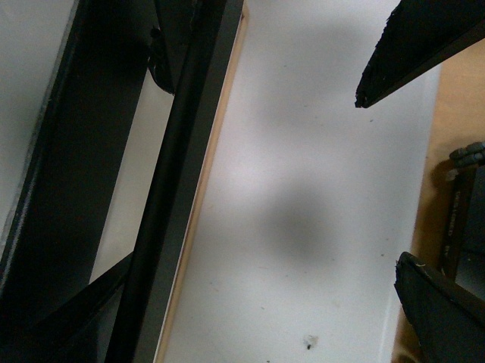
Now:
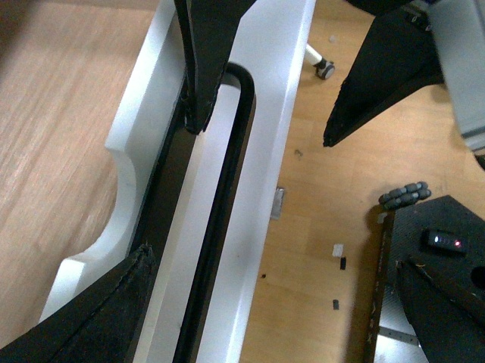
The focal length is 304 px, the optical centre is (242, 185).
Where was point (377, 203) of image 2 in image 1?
[447, 159]
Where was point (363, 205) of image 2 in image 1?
[428, 161]
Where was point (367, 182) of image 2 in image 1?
[435, 135]
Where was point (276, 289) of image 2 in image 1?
hidden
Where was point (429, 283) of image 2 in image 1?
on the gripper
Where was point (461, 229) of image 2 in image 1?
out of view
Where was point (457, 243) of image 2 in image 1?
out of view
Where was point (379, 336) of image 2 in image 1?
hidden
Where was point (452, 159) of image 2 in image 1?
out of view
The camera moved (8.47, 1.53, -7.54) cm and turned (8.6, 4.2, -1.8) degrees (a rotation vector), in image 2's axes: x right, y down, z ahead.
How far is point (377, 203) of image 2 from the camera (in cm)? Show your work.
Same point in image 1: (447, 159)
Lens distortion: small
Corrected for the turn = (447, 159) rotated by (-8.6, -4.2, 1.8) degrees = (416, 211)
Shift in x = 416 - 377 = 39 px
Pixels from centre = 416 - 242 = 174 px
Depth = (focal length · move right - pixels from centre · move ahead) / shift = (304 · 8.47 - 174 · (-7.54)) / 39 = (2574.88 - (-1311.96)) / 39 = 3886.84 / 39 = 99.7 cm
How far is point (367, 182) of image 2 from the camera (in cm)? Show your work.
Same point in image 1: (435, 135)
Lens distortion: small
Corrected for the turn = (435, 135) rotated by (-8.6, -4.2, 1.8) degrees = (404, 188)
Shift in x = 404 - 367 = 37 px
Pixels from centre = 404 - 242 = 162 px
Depth = (focal length · move right - pixels from centre · move ahead) / shift = (304 · 8.47 - 162 · (-7.54)) / 37 = (2574.88 - (-1221.48)) / 37 = 3796.36 / 37 = 102.6 cm
